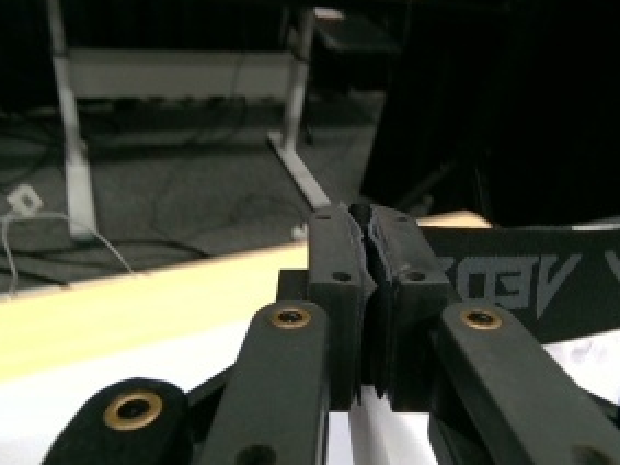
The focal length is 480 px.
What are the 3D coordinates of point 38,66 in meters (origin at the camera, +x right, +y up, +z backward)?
(-0.961, 0.586, -1.711)

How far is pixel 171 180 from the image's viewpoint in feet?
5.35

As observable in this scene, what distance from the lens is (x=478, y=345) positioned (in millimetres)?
68

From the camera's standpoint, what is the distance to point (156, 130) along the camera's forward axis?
1872mm

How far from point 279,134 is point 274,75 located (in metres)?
0.34

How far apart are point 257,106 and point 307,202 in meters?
0.74

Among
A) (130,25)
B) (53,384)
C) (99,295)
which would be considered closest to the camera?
(53,384)

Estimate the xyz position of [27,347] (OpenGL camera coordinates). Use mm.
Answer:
(-214, -87, -364)

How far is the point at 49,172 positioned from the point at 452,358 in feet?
5.64

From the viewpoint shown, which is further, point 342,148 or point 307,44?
point 342,148

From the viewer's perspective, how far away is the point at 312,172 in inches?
72.47

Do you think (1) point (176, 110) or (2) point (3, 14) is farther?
(1) point (176, 110)

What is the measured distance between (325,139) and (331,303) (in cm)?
201.9

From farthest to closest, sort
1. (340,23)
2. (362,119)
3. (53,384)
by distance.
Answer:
1. (362,119)
2. (340,23)
3. (53,384)

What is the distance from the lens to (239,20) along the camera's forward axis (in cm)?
190.0

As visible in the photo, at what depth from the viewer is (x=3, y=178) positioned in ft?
4.86

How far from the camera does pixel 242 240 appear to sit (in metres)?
1.46

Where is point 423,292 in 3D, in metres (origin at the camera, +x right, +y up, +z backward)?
(0.020, -0.010, -0.081)

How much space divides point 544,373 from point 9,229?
1522 millimetres

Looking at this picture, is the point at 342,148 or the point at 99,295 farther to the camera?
the point at 342,148

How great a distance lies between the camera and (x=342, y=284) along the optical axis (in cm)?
8.2

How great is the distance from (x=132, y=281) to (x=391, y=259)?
1.273 feet

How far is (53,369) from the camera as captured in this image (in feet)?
1.09
